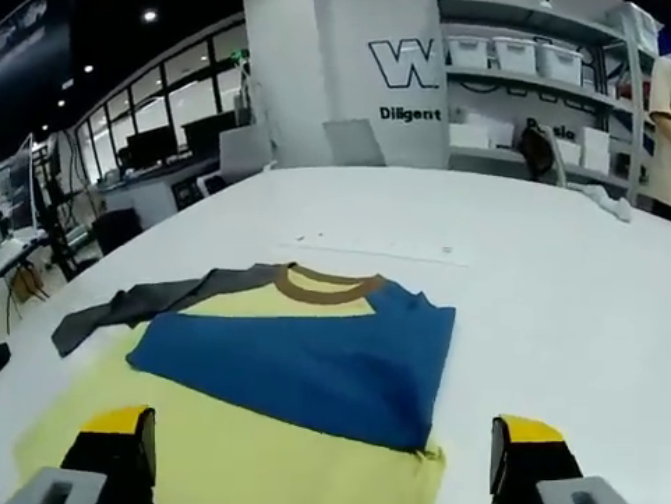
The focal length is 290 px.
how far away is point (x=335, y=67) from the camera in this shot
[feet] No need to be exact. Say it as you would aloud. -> Seven feet.
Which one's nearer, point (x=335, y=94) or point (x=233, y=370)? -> Point (x=233, y=370).
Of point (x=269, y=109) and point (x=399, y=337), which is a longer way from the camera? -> Point (x=269, y=109).
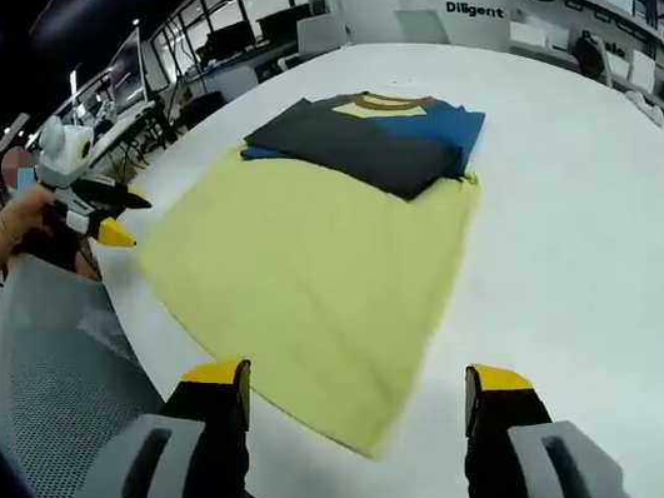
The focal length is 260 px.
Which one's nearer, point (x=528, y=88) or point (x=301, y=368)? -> Point (x=301, y=368).
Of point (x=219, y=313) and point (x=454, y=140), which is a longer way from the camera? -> Point (x=454, y=140).
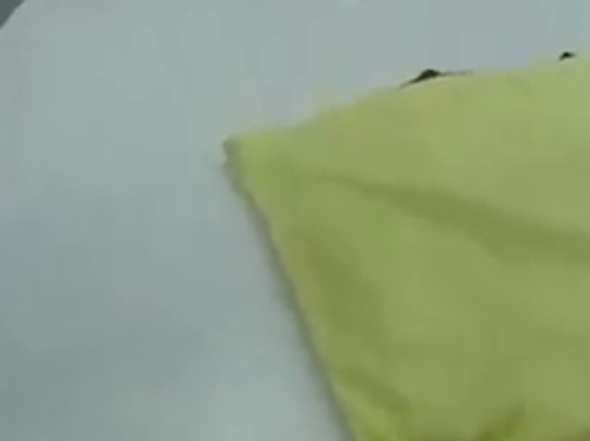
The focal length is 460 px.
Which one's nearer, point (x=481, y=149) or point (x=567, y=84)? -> Point (x=481, y=149).
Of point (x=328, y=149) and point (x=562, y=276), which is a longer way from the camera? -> Point (x=328, y=149).
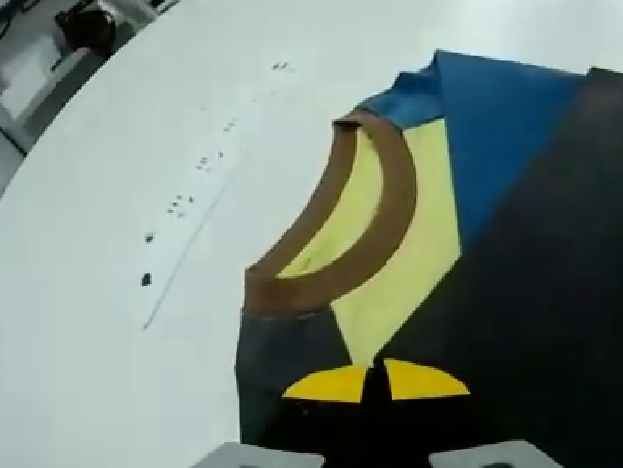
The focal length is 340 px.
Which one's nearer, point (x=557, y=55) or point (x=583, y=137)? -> Point (x=583, y=137).
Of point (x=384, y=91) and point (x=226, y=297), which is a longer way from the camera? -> Point (x=384, y=91).
